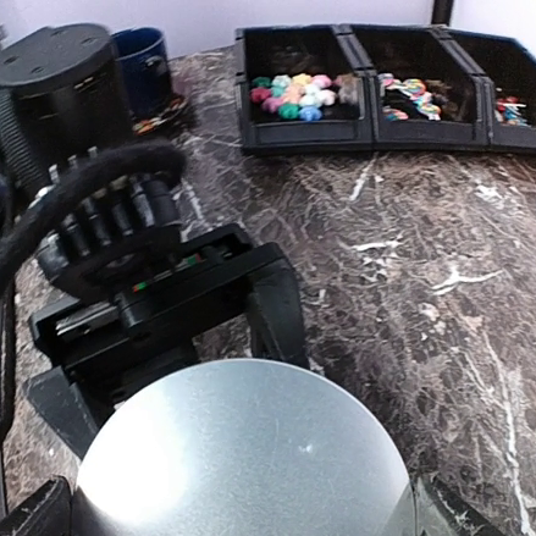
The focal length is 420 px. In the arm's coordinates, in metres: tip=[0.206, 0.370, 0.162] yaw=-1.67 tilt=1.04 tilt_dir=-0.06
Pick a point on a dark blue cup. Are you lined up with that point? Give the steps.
Dark blue cup: at (142, 56)
Where the gripper would land, going straight down: (241, 504)
Offset right in the picture ~ -0.105 m
Offset up in the picture ~ 0.396 m
Picture right, in the arm's axes = (cos(yaw), sin(yaw)) = (cos(-1.67), sin(-1.67)) = (-0.099, -0.995)
Picture up, in the arm's axes = (-sin(yaw), cos(yaw)) = (0.995, -0.099)
Move = offset right * picture right + offset up * picture up = -0.105 * (-0.099, -0.995) + 0.396 * (0.995, -0.099) = (0.404, 0.065) m
Goal = tip + move = (0.206, 0.370) + (0.404, 0.065) = (0.610, 0.435) m
Distance to move = sqrt(0.404**2 + 0.065**2) = 0.409 m
Lined up (within 0.02 m)? 0.409 >= 0.02, so no
